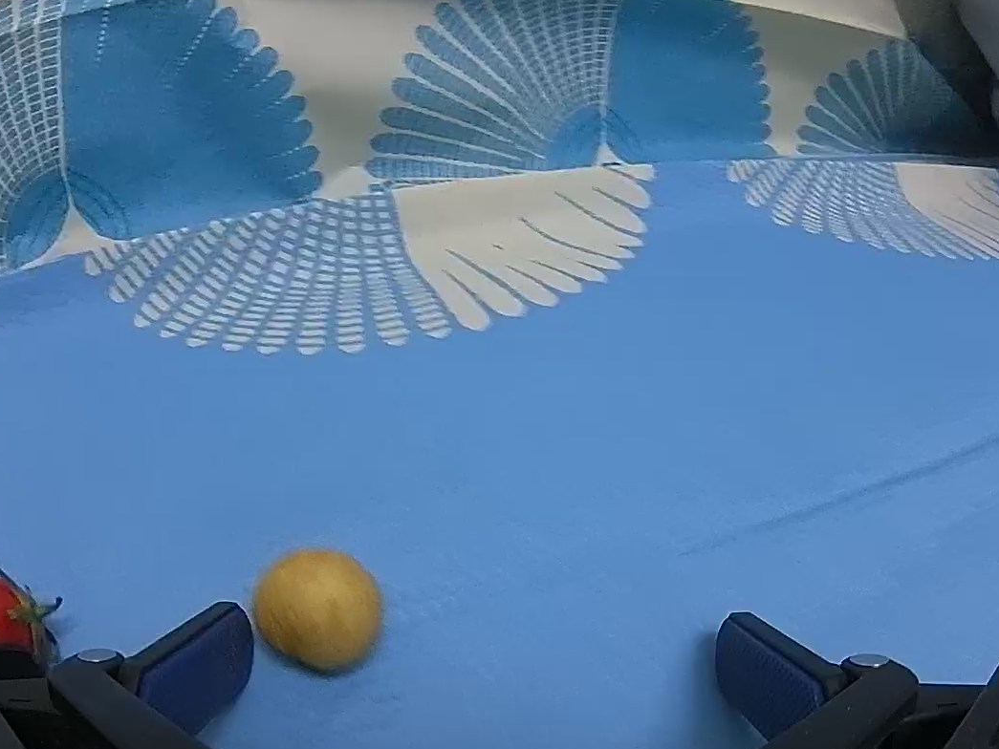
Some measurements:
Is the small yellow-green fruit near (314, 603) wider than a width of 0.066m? no
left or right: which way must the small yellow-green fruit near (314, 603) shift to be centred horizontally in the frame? right
